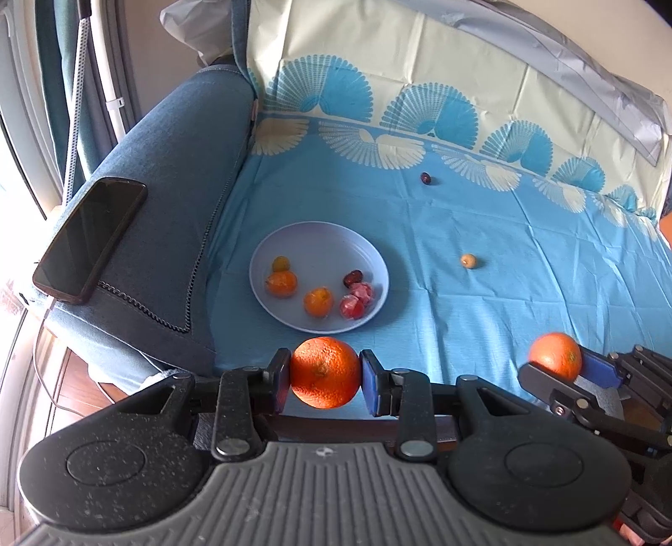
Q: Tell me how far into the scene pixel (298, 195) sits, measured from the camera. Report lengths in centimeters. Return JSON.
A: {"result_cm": 57.1}
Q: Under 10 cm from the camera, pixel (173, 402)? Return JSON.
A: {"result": true}
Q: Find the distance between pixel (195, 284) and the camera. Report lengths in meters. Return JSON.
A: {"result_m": 0.386}
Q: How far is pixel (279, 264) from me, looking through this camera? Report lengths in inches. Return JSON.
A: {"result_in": 17.5}
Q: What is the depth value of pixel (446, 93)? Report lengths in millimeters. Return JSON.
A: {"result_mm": 644}
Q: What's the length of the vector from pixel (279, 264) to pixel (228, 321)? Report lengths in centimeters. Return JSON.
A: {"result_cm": 11.0}
